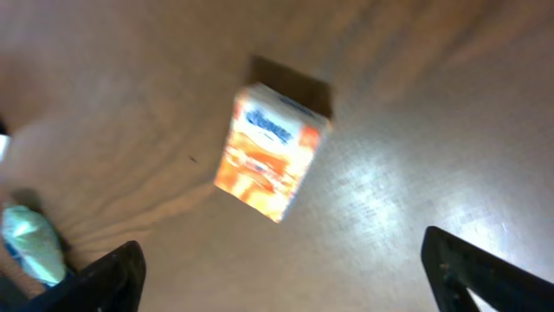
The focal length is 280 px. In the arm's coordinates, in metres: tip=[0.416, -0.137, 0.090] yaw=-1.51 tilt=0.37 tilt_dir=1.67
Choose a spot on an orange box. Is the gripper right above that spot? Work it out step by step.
Orange box: pixel (270, 152)
Where the gripper would land: (334, 145)
Gap right in the picture ≈ -0.032 m
Gap up in the picture ≈ 0.003 m
Picture right, in the arm's axes = (cos(yaw), sin(yaw)) = (cos(-1.51), sin(-1.51)) = (0.061, -0.998)
Picture up, in the arm's axes = (-sin(yaw), cos(yaw)) = (0.998, 0.061)
Move = gap right × picture right + gap up × picture up = -0.032 × (0.061, -0.998) + 0.003 × (0.998, 0.061) = (0.001, 0.032) m
Target = tip + move = (0.416, -0.137) + (0.001, 0.032) = (0.417, -0.105) m
Distance to move = √(0.001² + 0.032²) = 0.032 m
Lined up (within 0.02 m)? 0.032 ≥ 0.02, so no
